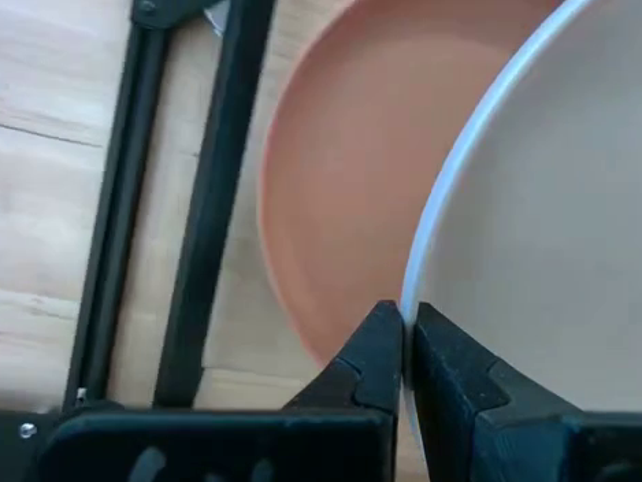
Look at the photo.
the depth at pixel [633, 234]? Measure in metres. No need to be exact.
0.12 m

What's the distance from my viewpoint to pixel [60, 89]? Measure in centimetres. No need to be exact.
31 cm

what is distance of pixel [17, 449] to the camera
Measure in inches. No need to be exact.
12 in

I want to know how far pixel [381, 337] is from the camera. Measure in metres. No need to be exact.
0.08 m

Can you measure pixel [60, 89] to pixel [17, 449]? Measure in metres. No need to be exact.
0.24 m

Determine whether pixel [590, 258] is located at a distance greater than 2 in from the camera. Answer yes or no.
yes

